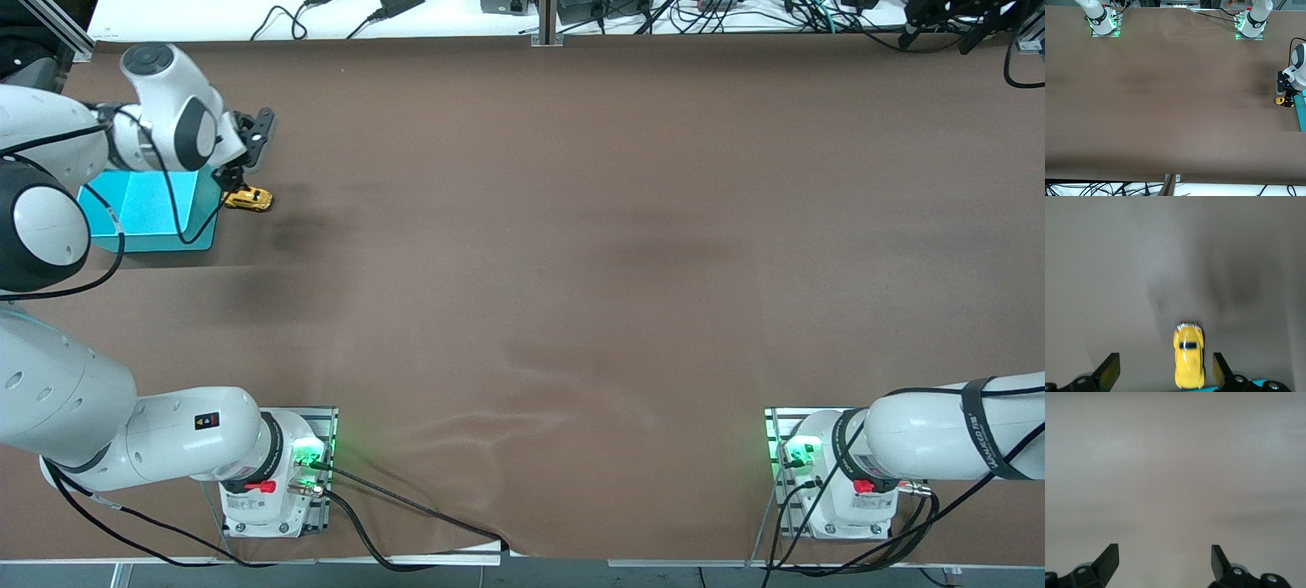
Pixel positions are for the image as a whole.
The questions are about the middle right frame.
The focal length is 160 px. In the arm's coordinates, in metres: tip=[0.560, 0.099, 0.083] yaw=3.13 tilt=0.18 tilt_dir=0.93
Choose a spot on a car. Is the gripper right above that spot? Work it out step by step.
Car: pixel (1188, 357)
Spot straight below the gripper: (1175, 325)
Offset right in the image ≈ 0.021 m
Offset up in the image ≈ -0.037 m
Image right, in the arm's axes = (cos(yaw), sin(yaw)) = (cos(3.13), sin(3.13)) = (-1.000, 0.012)
Image up, in the arm's axes = (-sin(yaw), cos(yaw)) = (-0.012, -1.000)
Move = offset right · image right + offset up · image up = 0.021 · (-1.000, 0.012) + (-0.037) · (-0.012, -1.000) = (-0.021, 0.037) m
Goal = tip + move = (0.560, 0.099) + (-0.021, 0.037) = (0.539, 0.136) m
Length of the move = √((-0.021)² + 0.037²) = 0.043 m
Lined up (within 0.02 m)? 0.043 ≥ 0.02, so no
